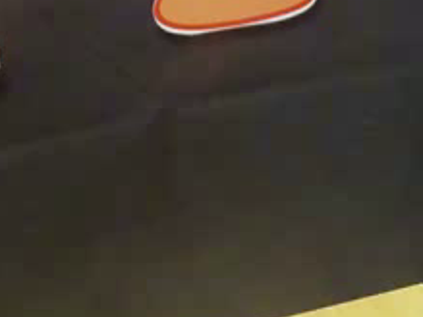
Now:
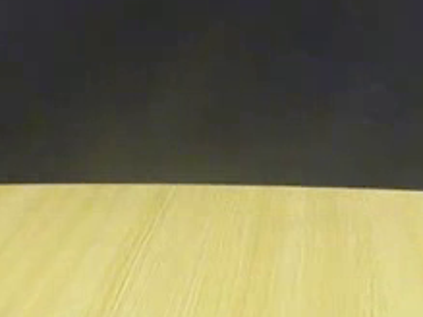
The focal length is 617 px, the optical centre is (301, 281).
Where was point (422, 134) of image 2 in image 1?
[283, 262]
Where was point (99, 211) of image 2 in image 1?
out of view
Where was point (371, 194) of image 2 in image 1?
out of view
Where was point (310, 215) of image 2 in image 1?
out of view
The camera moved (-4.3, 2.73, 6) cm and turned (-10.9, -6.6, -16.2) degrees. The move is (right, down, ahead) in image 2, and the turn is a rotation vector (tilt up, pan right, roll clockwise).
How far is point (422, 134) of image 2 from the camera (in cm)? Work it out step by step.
Match in image 1: (283, 262)
Lens distortion: too large to triangulate
Depth ≈ 64.4 cm
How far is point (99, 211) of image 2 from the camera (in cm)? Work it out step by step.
Match in image 1: out of view, so can't triangulate
Depth ≈ 63.6 cm
